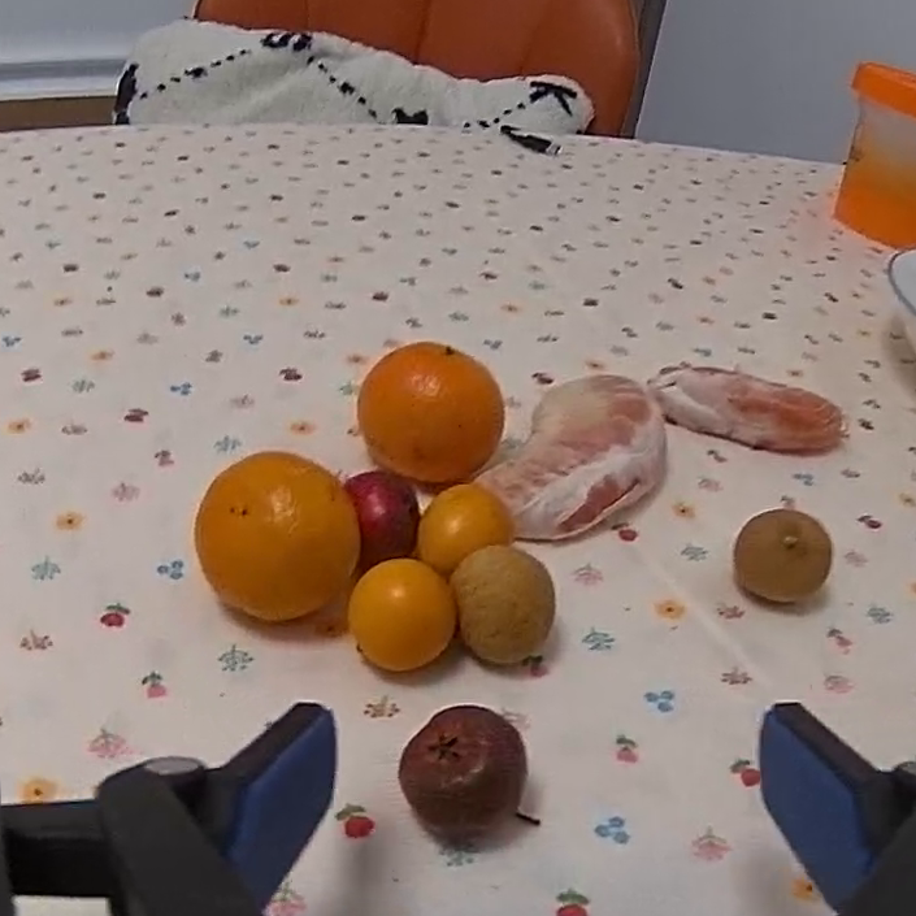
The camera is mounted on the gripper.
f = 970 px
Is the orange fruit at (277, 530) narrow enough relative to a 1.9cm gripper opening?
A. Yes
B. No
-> B
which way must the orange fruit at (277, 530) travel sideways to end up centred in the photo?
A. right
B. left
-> A
